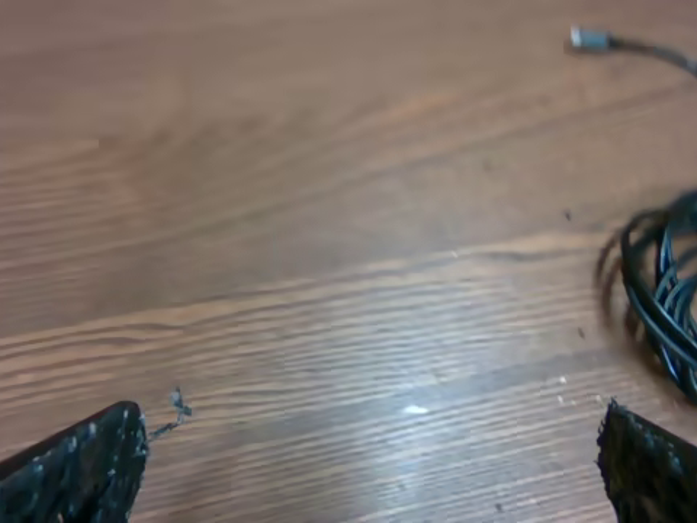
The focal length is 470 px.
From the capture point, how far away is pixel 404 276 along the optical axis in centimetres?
26.5

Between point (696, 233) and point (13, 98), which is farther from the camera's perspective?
point (13, 98)

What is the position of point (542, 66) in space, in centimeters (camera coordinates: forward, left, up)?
(33.3, -14.1, 14.2)

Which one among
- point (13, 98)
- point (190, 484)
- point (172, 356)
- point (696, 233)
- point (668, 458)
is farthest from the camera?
point (13, 98)

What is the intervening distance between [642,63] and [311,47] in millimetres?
245

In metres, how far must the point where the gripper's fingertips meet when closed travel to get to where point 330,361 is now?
0.153

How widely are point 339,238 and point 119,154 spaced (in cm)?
14.9

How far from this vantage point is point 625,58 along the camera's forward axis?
33.7cm

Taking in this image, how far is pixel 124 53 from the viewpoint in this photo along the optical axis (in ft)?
1.108

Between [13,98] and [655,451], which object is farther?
[13,98]

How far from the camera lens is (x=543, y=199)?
0.286 meters

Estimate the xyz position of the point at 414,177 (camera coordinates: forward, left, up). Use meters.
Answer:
(0.293, -0.041, 0.052)

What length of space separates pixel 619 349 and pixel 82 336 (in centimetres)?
28.6

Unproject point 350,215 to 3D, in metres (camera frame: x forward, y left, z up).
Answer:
(0.282, -0.002, 0.027)

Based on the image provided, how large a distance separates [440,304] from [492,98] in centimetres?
15.8

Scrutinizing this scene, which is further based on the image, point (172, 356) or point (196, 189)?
point (196, 189)

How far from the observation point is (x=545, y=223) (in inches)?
11.00

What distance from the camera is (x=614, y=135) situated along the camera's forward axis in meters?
0.307

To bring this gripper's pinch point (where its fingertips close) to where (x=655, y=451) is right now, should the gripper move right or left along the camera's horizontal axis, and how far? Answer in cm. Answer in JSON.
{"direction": "right", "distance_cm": 4.5}

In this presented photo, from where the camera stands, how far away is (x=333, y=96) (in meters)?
0.321

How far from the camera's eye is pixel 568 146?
0.303 metres

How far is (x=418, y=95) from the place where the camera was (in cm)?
32.1

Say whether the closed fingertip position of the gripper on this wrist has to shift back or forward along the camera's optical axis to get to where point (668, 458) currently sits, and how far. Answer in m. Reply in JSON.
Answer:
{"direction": "back", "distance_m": 0.024}

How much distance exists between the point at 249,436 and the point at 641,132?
0.312 metres

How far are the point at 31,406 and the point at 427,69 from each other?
1.016 ft

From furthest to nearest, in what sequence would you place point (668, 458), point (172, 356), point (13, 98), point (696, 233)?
point (13, 98), point (696, 233), point (172, 356), point (668, 458)

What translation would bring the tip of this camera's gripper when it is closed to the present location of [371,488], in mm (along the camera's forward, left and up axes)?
(126, -6, -73)
